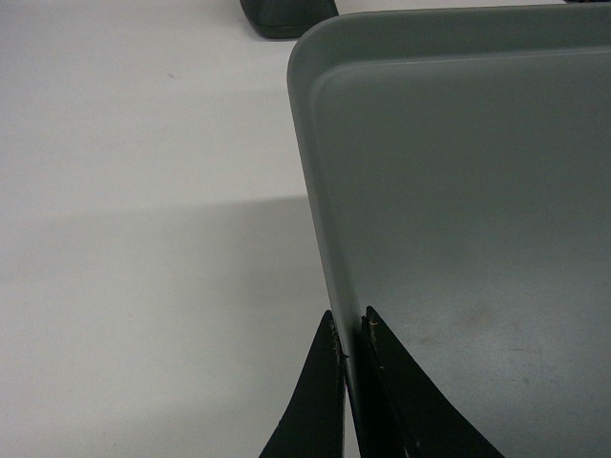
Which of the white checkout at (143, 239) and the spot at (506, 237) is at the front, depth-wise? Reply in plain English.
I'd say the spot at (506, 237).
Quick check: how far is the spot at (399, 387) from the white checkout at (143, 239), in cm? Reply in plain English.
Around 19.4 centimetres, point to point.
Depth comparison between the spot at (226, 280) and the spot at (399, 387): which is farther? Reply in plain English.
That's the spot at (226, 280).
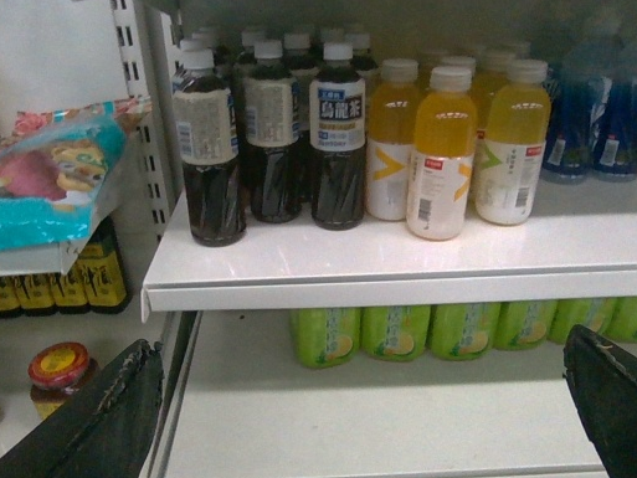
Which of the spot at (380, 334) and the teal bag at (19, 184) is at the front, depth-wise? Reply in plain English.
I'd say the teal bag at (19, 184).
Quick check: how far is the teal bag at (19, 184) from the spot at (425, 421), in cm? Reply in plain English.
Around 56.5 centimetres, point to point.
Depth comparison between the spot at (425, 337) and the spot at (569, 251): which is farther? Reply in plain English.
That's the spot at (425, 337).
